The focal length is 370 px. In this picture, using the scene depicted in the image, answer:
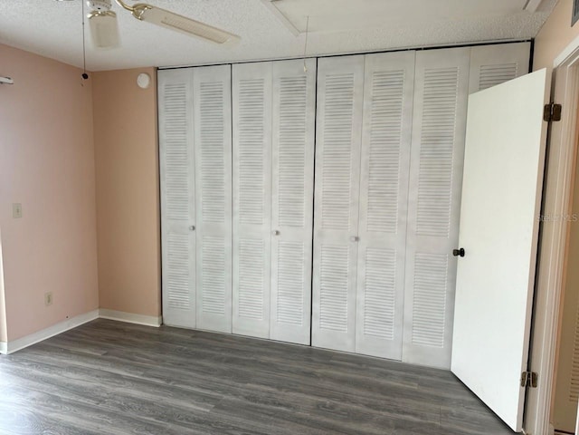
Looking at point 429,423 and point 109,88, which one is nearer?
point 429,423

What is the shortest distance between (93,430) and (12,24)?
2.64 meters

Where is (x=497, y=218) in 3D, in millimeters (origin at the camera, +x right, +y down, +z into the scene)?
(1310, 9, 2342)

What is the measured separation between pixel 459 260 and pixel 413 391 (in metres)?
0.99

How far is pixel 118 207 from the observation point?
3.74 m

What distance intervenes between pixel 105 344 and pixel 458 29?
369cm

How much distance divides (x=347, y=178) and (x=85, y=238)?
2.69 m

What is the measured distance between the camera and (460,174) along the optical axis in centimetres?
277

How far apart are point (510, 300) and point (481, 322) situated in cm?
34

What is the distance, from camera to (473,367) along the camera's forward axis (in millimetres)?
2570

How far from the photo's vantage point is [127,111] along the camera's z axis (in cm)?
360

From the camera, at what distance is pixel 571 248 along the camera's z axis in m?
2.05

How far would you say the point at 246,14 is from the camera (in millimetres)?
2246

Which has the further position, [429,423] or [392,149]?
[392,149]

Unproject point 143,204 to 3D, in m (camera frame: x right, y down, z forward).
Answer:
(-1.43, -0.13, 3.64)

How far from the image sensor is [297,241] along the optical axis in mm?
3215

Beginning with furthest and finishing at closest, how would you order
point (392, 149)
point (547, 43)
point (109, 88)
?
point (109, 88)
point (392, 149)
point (547, 43)

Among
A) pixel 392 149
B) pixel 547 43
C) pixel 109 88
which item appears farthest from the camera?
pixel 109 88

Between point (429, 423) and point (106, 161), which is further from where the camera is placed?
point (106, 161)

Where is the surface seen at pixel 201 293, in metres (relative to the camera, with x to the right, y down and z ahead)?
(-0.85, 0.73, 3.56)

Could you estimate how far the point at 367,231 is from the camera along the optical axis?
9.88ft

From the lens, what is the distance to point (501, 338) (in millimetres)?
2297

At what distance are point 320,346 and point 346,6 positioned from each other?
102 inches
